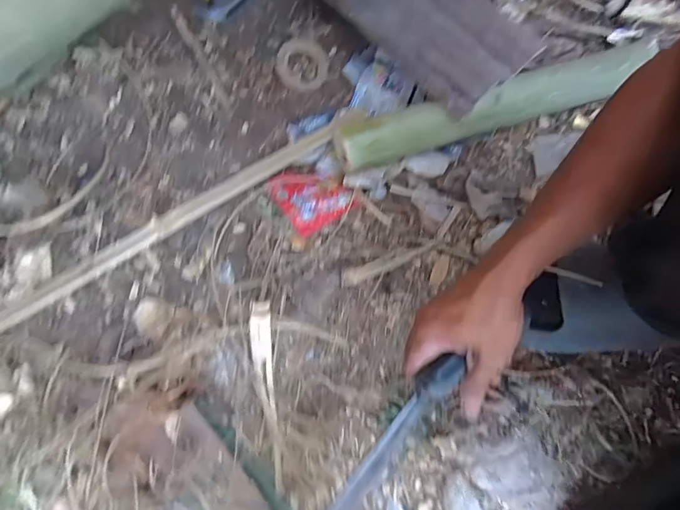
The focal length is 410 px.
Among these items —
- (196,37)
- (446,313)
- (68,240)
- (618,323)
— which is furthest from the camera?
(196,37)

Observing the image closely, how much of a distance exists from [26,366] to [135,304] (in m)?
0.138

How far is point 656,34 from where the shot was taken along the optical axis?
60.6 centimetres

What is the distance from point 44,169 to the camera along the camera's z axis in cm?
53.7

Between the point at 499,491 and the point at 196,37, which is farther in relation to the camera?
the point at 196,37

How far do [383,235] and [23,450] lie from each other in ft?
1.587

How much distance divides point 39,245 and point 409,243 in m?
0.457

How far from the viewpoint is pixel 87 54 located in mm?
535

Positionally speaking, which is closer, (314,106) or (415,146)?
(415,146)

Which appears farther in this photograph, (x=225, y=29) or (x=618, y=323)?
(x=225, y=29)

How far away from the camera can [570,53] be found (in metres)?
0.611

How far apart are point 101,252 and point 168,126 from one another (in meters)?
0.184

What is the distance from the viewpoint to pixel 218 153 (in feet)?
1.818

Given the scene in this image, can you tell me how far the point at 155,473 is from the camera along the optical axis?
41.0 cm

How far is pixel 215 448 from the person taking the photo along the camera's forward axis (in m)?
0.433

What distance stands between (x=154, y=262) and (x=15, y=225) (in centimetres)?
15.6

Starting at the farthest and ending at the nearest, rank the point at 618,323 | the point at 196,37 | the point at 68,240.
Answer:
the point at 196,37
the point at 68,240
the point at 618,323

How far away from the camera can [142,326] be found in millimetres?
486

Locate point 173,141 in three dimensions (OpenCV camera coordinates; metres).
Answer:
(-0.223, -0.151, 0.547)

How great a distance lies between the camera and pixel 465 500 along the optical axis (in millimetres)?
445

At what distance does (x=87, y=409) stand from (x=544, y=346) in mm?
524

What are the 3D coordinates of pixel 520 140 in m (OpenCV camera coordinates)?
(0.247, -0.157, 0.563)

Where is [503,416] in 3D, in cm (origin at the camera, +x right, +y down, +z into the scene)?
(18.4, 18.2, 46.3)
